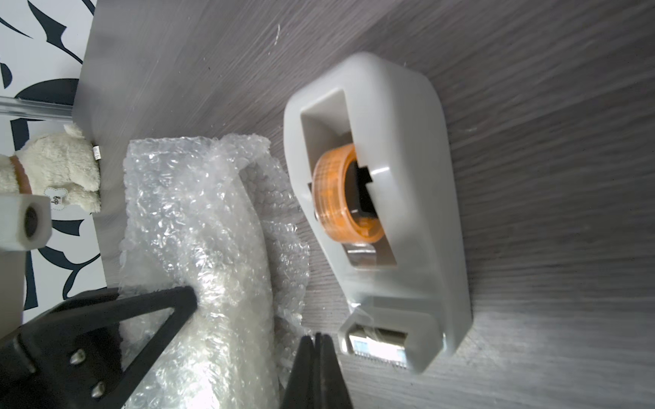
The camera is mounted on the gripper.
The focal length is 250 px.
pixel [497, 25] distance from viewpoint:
3.9 inches.
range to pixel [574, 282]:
3.8 inches.
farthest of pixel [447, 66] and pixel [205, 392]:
Pixel [205, 392].
